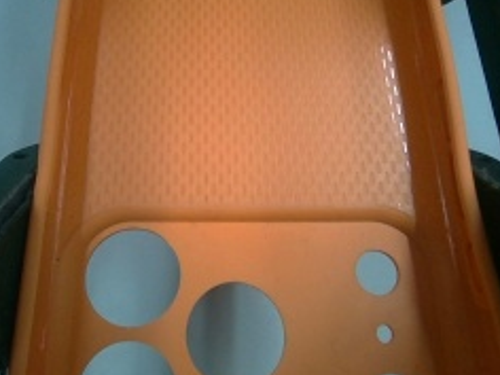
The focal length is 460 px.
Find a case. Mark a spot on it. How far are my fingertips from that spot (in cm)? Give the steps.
Where the fingertips would meet: pixel (242, 168), depth: about 11.4 cm
Case: pixel (242, 96), depth: about 8.8 cm
Forward = object depth - fingertip depth = 8.8 - 11.4 = -2.6 cm
Right of the fingertips: about -0.2 cm
Down from the fingertips: about -1.5 cm
Total distance = sqrt(forward^2 + right^2 + down^2) = sqrt((-2.6)^2 + (-0.2)^2 + (-1.5)^2) = 3.0 cm
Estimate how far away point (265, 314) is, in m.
0.156
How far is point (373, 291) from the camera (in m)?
0.161
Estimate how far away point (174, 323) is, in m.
0.073
